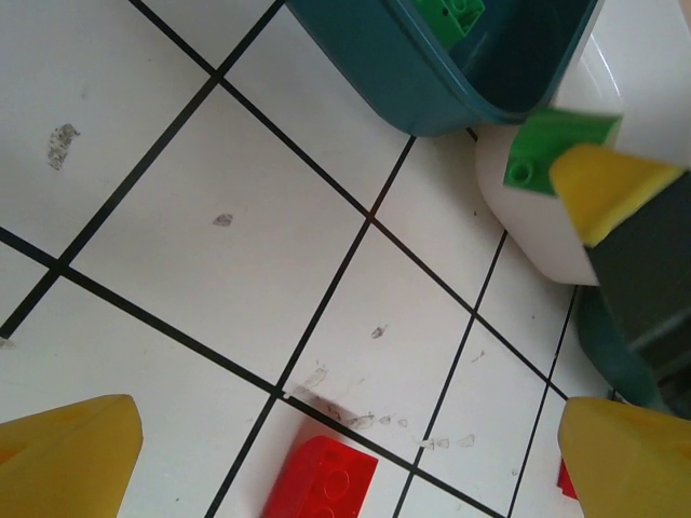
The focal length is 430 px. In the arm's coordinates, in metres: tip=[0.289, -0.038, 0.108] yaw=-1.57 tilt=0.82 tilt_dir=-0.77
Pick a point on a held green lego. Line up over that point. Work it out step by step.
Held green lego: pixel (545, 146)
Going straight down, the gripper lands at: (202, 362)
Gap right in the picture ~ 0.111 m
Gap up in the picture ~ 0.090 m
Picture right, in the arm's axes = (cos(yaw), sin(yaw)) = (cos(-1.57), sin(-1.57)) = (0.001, -1.000)
Picture up, in the arm's axes = (-sin(yaw), cos(yaw)) = (1.000, 0.001)
Move = gap right * picture right + gap up * picture up = 0.111 * (0.001, -1.000) + 0.090 * (1.000, 0.001) = (0.090, -0.111) m
Goal = tip + move = (0.289, -0.038) + (0.090, -0.111) = (0.379, -0.149) m
Length of the move = sqrt(0.090**2 + (-0.111)**2) = 0.143 m
Lined up before the move (within 0.02 m)? 0.143 >= 0.02, so no
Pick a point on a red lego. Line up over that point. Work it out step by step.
Red lego: pixel (322, 479)
Going straight down, the gripper lands at: (202, 362)
Gap right in the picture ~ 0.046 m
Gap up in the picture ~ -0.051 m
Picture right, in the arm's axes = (cos(yaw), sin(yaw)) = (cos(-1.57), sin(-1.57)) = (0.001, -1.000)
Picture up, in the arm's axes = (-sin(yaw), cos(yaw)) = (1.000, 0.001)
Move = gap right * picture right + gap up * picture up = 0.046 * (0.001, -1.000) + (-0.051) * (1.000, 0.001) = (-0.051, -0.046) m
Goal = tip + move = (0.289, -0.038) + (-0.051, -0.046) = (0.238, -0.084) m
Length of the move = sqrt((-0.051)**2 + (-0.046)**2) = 0.069 m
Lined up before the move (within 0.02 m)? 0.069 >= 0.02, so no
